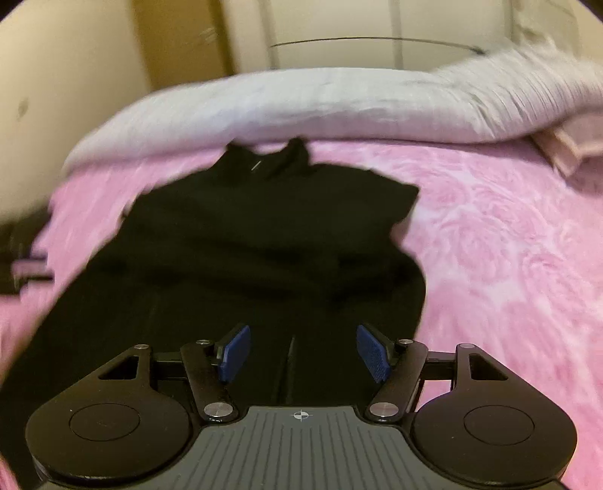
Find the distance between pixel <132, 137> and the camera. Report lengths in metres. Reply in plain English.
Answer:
Pixel <132, 137> sits 0.687 metres from the camera.
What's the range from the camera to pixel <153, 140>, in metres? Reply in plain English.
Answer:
The camera sees pixel <153, 140> at a depth of 0.674 metres.
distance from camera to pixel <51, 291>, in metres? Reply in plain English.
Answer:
Seen from the camera, pixel <51, 291> lies at a depth of 0.324 metres.
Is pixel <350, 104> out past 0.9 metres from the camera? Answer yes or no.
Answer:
No
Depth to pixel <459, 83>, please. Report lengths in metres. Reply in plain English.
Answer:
Pixel <459, 83> appears at a camera distance of 0.521 metres.
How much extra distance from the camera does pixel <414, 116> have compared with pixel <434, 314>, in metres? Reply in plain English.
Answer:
The depth gap between pixel <434, 314> and the farther pixel <414, 116> is 0.278 metres.
